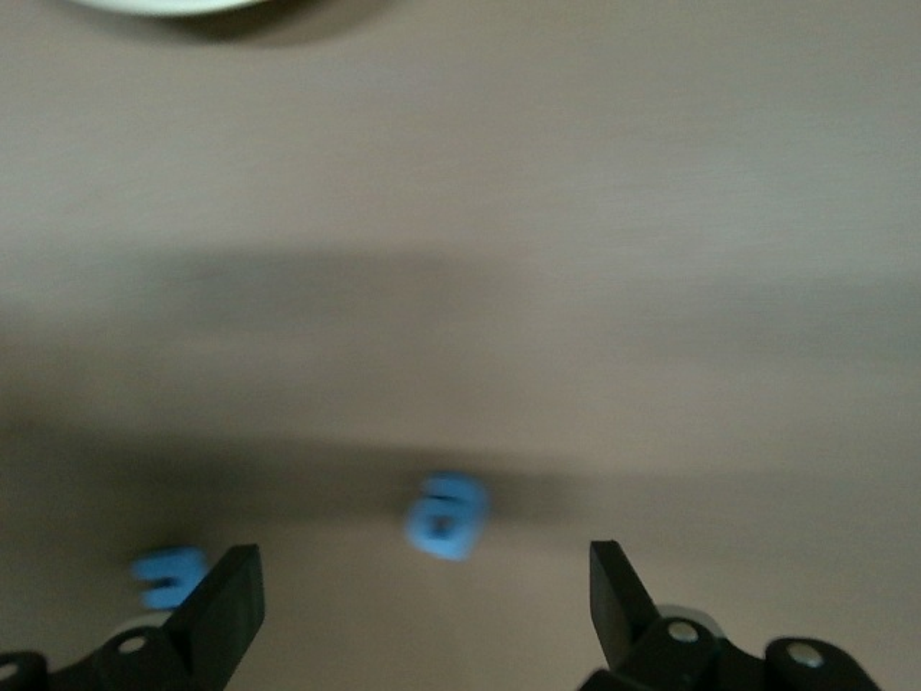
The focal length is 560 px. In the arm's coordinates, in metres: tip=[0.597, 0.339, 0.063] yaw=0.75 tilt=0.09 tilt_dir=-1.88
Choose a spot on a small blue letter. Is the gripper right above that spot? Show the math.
Small blue letter: at (446, 517)
Spot straight below the gripper: (447, 473)
Error right in the image: about 0.000 m
Error up in the image: about -0.018 m
Image right, in the arm's axes = (cos(yaw), sin(yaw)) = (cos(0.75), sin(0.75)) = (0.732, 0.682)
Image up, in the arm's axes = (-sin(yaw), cos(yaw)) = (-0.682, 0.732)
Move = error right * image right + error up * image up = 0.000 * (0.732, 0.682) + (-0.018) * (-0.682, 0.732) = (0.012, -0.013) m
New position = tip + move = (0.597, 0.339) + (0.012, -0.013) = (0.609, 0.326) m
Distance to move = sqrt(0.012^2 + (-0.013)^2) = 0.018 m
Lined up (within 0.02 m)? 0.018 < 0.02, so yes
